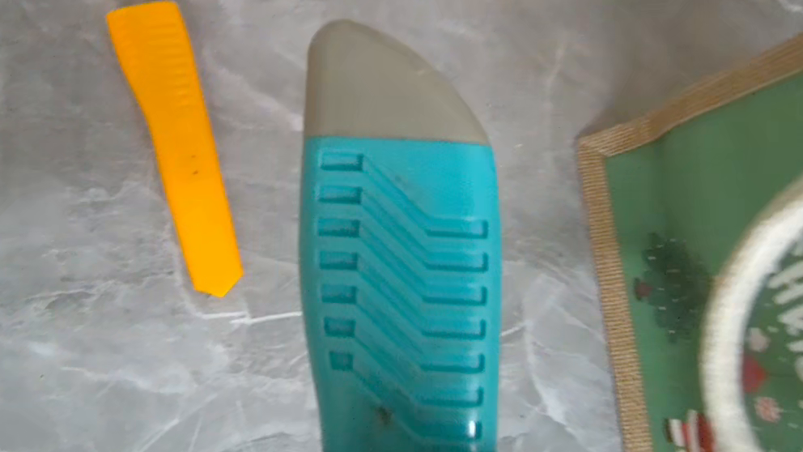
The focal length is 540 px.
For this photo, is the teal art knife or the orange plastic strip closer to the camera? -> the teal art knife
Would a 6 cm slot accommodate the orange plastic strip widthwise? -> yes
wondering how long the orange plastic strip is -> ~13.7 cm
